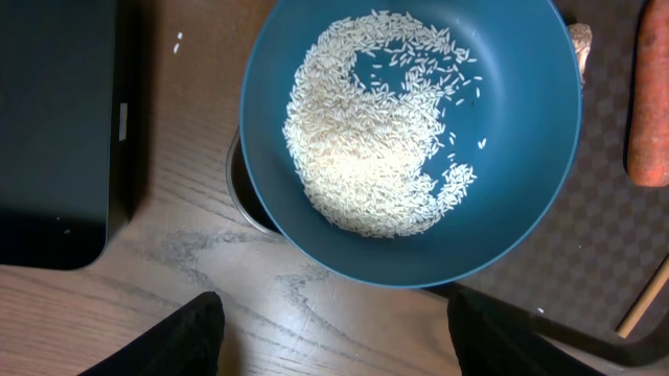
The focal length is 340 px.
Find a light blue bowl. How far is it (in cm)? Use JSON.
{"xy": [524, 114], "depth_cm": 22.7}
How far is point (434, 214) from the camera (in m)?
0.251
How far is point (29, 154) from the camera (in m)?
0.223
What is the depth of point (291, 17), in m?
0.189
